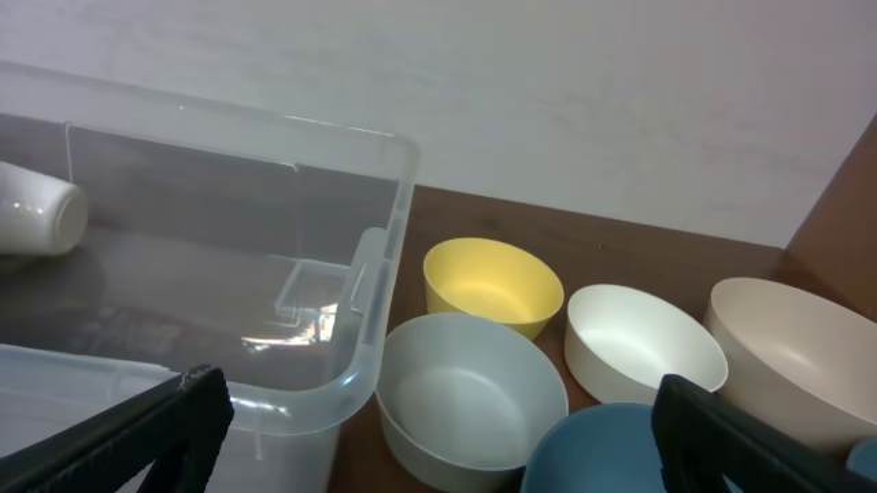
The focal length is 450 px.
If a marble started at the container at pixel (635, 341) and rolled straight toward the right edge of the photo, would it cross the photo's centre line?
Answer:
no
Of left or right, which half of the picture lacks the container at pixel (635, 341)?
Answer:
left
